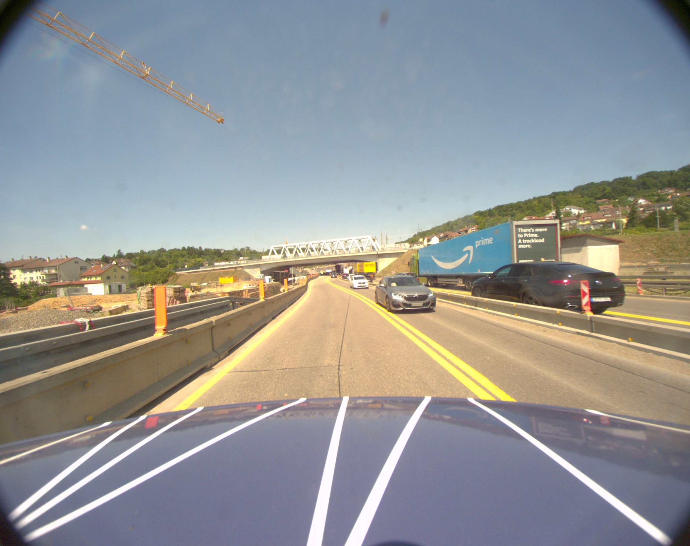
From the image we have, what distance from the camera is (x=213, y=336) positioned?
4782mm

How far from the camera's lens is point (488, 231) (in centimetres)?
1454

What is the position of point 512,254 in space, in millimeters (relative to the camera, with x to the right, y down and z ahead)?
(8738, -1125, 12737)

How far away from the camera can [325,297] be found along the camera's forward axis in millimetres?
18410

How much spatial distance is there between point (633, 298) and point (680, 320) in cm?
277

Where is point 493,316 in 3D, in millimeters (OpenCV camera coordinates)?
(4772, 1327, 7870)

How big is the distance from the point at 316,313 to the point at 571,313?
8.39m

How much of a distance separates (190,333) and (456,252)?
18.0 metres

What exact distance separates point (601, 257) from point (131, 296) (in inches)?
2734

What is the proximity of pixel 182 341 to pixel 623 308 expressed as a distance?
940 cm

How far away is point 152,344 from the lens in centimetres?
332

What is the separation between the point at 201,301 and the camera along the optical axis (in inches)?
787

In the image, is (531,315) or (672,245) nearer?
(531,315)

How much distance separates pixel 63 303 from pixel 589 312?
183 feet

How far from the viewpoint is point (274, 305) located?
10083 mm

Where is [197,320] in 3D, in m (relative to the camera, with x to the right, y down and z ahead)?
(-3.31, 0.98, 5.38)

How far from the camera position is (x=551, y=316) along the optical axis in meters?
5.75

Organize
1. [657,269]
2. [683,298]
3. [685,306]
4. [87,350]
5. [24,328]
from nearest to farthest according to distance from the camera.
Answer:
[87,350] < [685,306] < [683,298] < [24,328] < [657,269]

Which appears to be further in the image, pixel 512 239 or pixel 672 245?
pixel 672 245

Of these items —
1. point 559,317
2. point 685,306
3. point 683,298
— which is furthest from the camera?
point 683,298

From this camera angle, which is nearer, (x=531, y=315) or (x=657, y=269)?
(x=531, y=315)

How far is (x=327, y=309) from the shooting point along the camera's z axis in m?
11.8

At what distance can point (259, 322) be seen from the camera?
786cm
